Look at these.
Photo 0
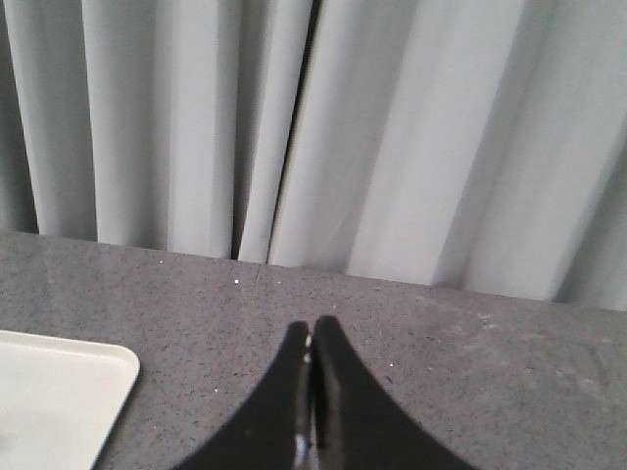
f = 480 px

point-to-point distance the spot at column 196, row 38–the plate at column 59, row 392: 15.4in.
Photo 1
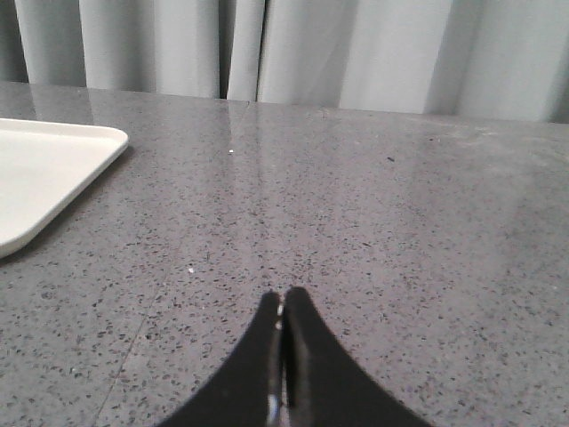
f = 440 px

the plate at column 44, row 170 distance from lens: 14.3in.
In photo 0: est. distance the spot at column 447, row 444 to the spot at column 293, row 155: 14.3in.
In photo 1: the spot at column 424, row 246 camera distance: 11.9in.
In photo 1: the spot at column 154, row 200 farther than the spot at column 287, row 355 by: 9.7in.
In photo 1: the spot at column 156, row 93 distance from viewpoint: 24.4in.
